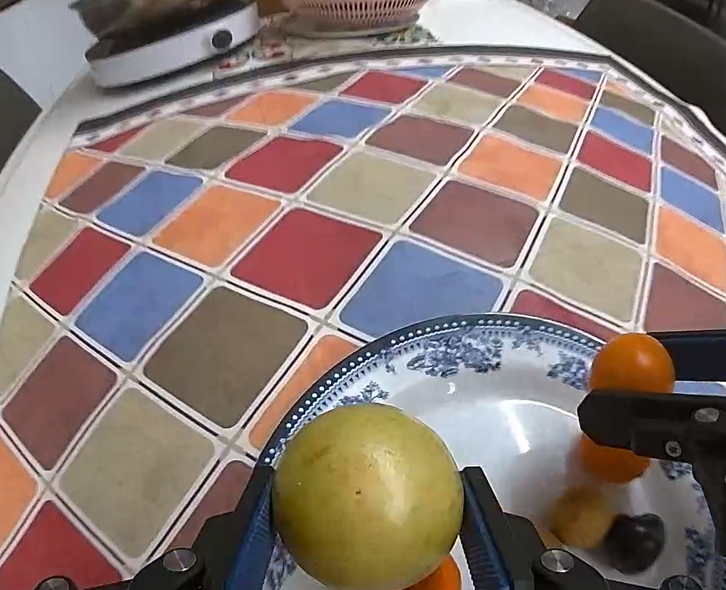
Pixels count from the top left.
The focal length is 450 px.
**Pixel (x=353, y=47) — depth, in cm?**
49.8 cm

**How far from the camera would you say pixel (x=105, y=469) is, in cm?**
17.8 cm

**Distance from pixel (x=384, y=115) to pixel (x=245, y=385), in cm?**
26.6 cm

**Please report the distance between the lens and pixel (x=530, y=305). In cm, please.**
22.8 cm

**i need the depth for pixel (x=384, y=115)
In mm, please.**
365 mm

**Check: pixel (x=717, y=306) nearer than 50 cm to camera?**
yep

